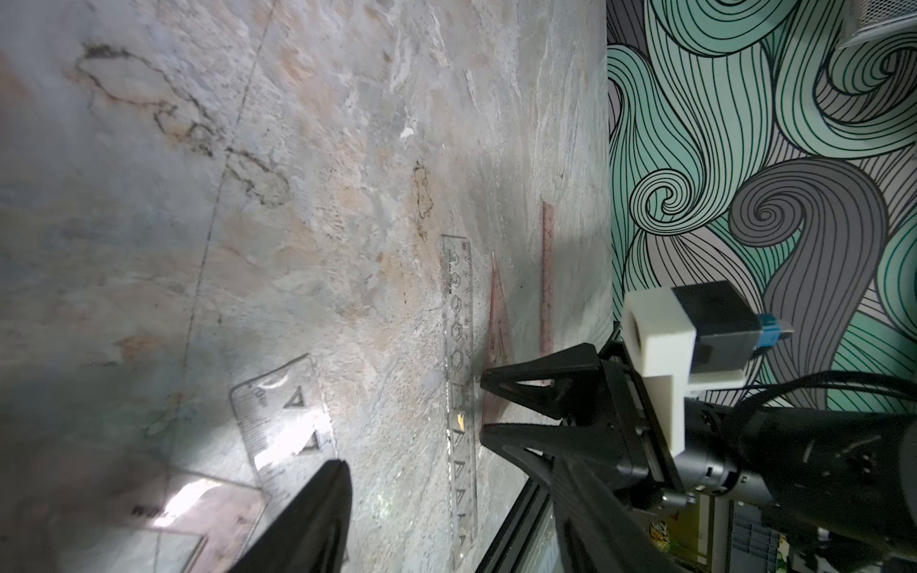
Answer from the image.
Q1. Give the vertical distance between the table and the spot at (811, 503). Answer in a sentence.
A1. It's 17.5 centimeters up.

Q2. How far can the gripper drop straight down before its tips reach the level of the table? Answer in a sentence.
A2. I'd estimate 6.9 centimeters.

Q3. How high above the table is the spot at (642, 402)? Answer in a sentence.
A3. It's 10.1 centimeters up.

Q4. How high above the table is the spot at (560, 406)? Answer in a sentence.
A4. Its height is 4.3 centimeters.

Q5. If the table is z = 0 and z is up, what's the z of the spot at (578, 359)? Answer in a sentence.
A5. Its height is 6.1 centimeters.

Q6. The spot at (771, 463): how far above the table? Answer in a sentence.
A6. Its height is 16.2 centimeters.

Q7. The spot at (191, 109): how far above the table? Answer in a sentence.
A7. It's 0.0 centimeters up.

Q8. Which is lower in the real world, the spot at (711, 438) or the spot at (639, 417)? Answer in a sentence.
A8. It's the spot at (639, 417).

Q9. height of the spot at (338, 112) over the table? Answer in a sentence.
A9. It's 0.0 centimeters up.

